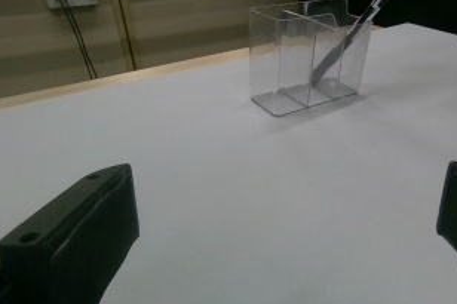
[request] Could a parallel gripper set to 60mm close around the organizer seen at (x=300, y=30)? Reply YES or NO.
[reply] NO
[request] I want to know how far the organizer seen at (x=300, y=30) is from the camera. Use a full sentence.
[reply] The estimated depth of the organizer seen at (x=300, y=30) from the camera is 299mm.
